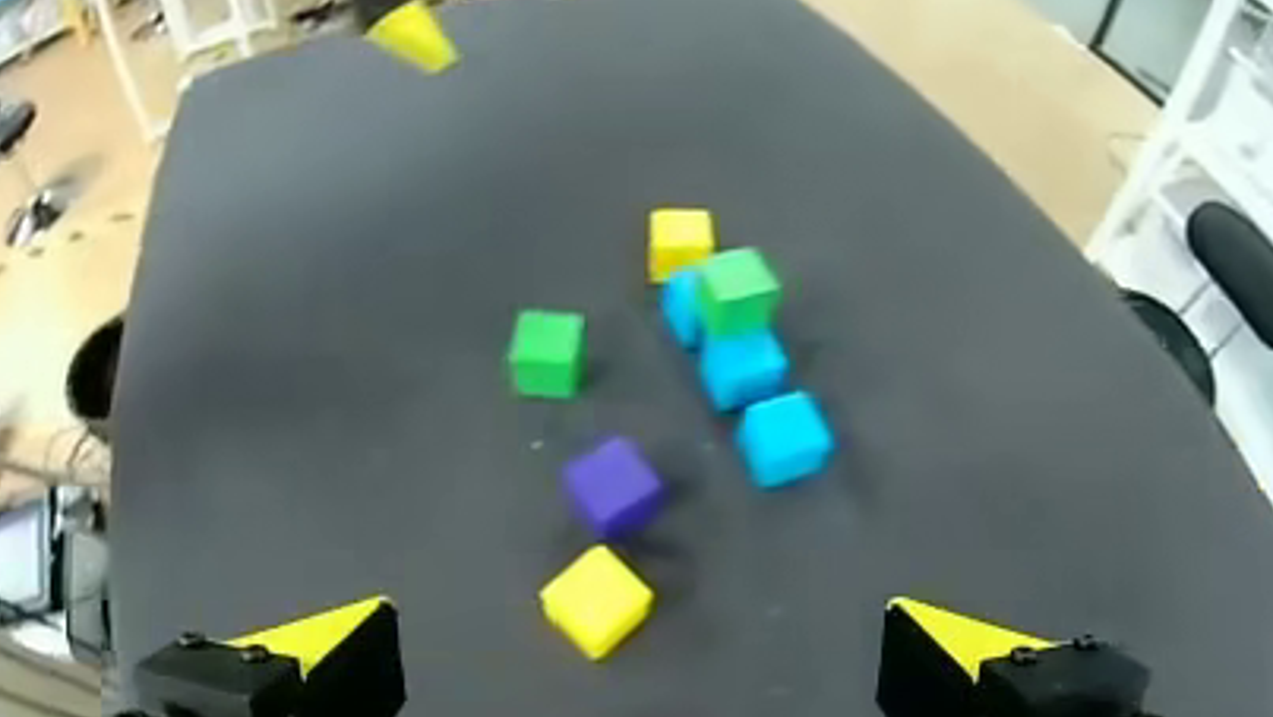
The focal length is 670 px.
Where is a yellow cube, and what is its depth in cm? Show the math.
Position in the image: (598, 601)
Endpoints: (566, 571), (629, 634)
Span in the image = √((629 − 566)² + (634 − 571)²) = 89 px
Actual span ≈ 3.4 cm
Distance = focal length × actual span ÷ span in the image = 670 × 3.4 ÷ 89 = 25.6 cm
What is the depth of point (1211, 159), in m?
1.022
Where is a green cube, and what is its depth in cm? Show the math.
Position in the image: (541, 358)
Endpoints: (542, 397), (549, 312)
Span in the image = √((549 − 542)² + (397 − 312)²) = 85 px
Actual span ≈ 4.2 cm
Distance = focal length × actual span ÷ span in the image = 670 × 4.2 ÷ 85 = 33.1 cm
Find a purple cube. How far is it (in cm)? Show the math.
Position in the image: (614, 484)
Endpoints: (579, 510), (650, 468)
Span in the image = √((650 − 579)² + (510 − 468)²) = 82 px
Actual span ≈ 3.4 cm
Distance = focal length × actual span ÷ span in the image = 670 × 3.4 ÷ 82 = 27.8 cm
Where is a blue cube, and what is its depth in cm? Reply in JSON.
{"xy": [781, 437], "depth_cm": 29.7}
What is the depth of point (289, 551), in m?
0.269
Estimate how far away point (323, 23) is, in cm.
212.1
